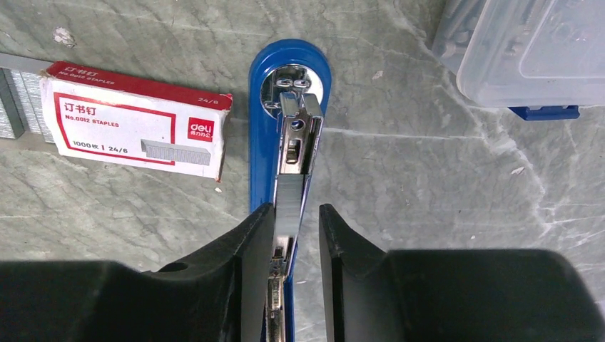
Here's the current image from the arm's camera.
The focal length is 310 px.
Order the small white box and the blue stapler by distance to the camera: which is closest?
small white box
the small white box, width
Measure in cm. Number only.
3.8
